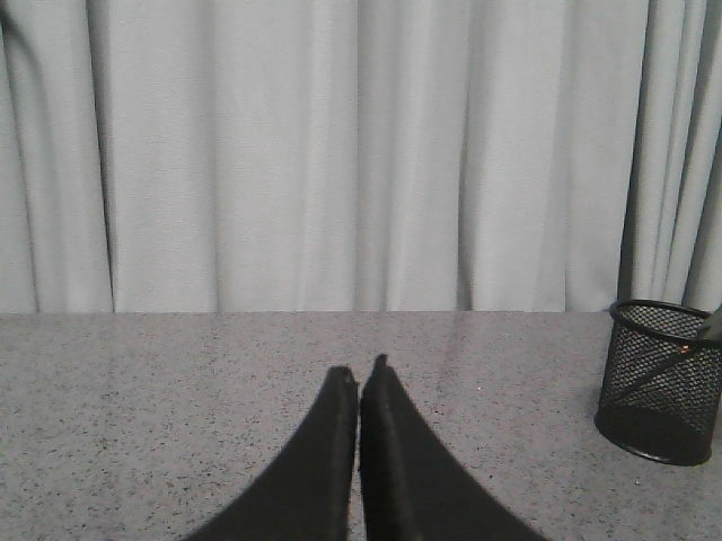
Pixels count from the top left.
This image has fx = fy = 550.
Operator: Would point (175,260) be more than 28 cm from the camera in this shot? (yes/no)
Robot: Yes
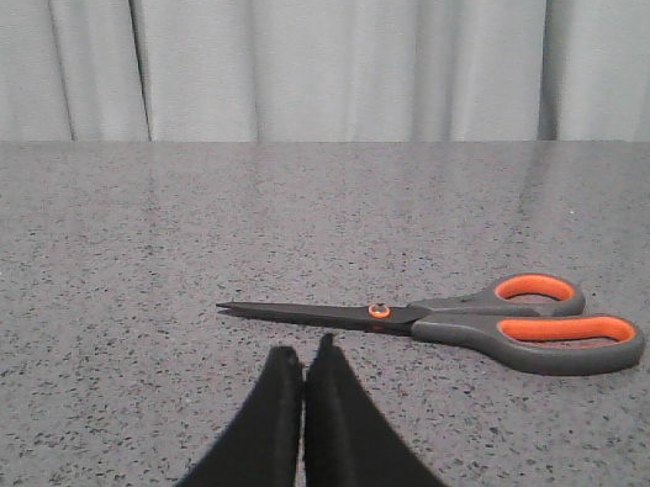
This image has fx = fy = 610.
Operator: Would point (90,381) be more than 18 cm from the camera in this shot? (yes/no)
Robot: Yes
